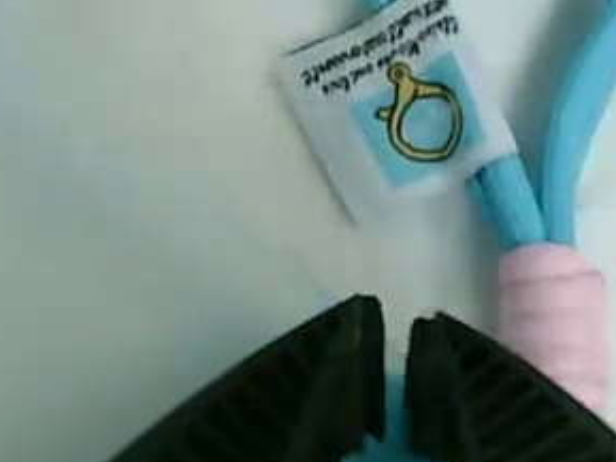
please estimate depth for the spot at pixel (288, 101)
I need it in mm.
153 millimetres
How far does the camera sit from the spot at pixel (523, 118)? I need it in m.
0.158 metres
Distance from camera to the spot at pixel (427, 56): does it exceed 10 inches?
no
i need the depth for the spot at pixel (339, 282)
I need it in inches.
6.0 inches
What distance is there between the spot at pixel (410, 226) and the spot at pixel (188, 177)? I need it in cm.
3.5 centimetres
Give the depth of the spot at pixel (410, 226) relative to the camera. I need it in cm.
15.3 centimetres
